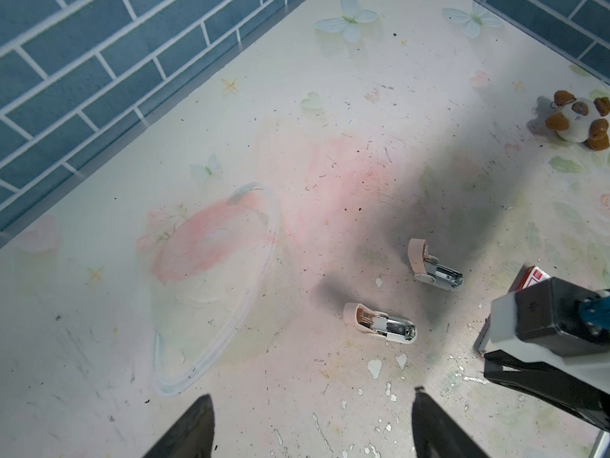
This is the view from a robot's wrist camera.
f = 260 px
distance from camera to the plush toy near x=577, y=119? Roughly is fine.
40 centimeters.
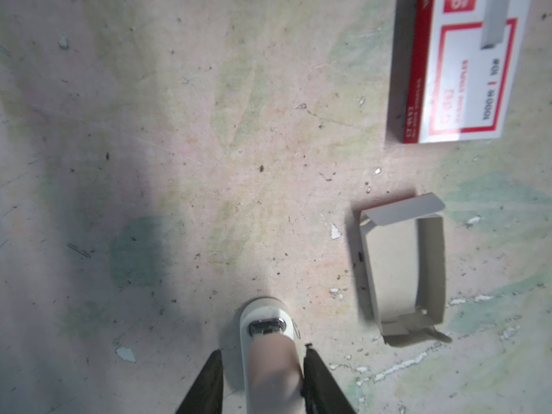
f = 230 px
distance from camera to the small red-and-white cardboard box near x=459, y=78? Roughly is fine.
9 centimeters.
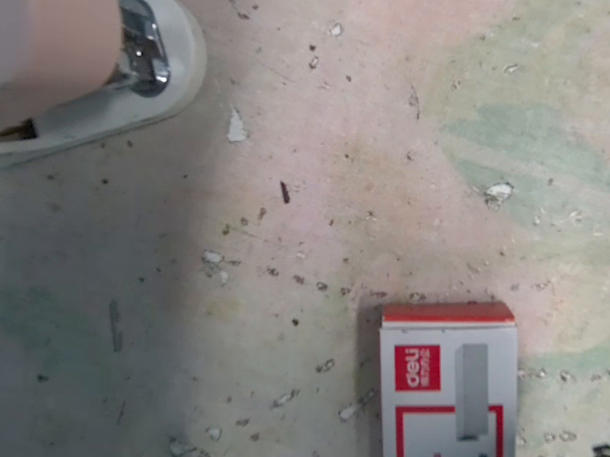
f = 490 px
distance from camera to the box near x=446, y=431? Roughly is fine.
11 centimeters.
